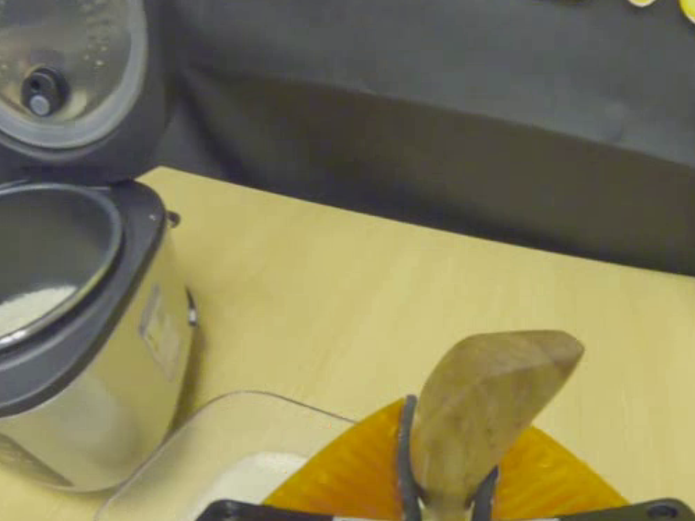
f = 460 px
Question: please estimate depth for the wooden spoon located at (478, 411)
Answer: 3.4 inches

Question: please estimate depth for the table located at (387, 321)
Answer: 17.6 inches

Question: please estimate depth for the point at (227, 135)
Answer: 29.7 inches

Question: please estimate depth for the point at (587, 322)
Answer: 17.1 inches

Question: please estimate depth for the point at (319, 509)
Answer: 3.3 inches

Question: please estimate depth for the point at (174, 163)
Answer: 34.2 inches

